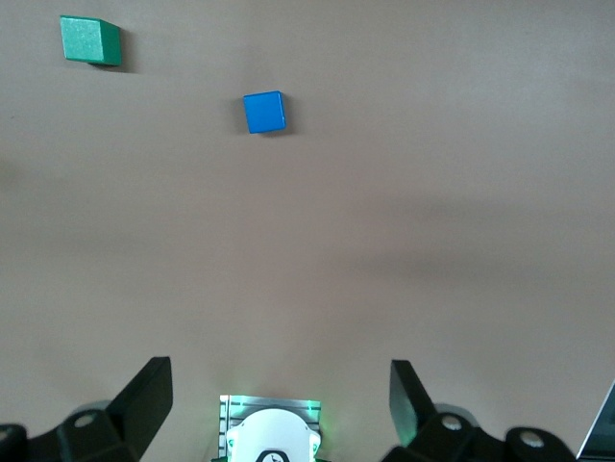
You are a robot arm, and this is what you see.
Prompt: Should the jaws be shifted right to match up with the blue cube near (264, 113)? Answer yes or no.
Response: No

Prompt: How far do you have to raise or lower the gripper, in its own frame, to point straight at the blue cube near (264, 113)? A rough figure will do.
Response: Up by 18 centimetres.

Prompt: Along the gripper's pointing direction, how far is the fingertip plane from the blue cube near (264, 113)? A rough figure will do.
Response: About 36 centimetres.

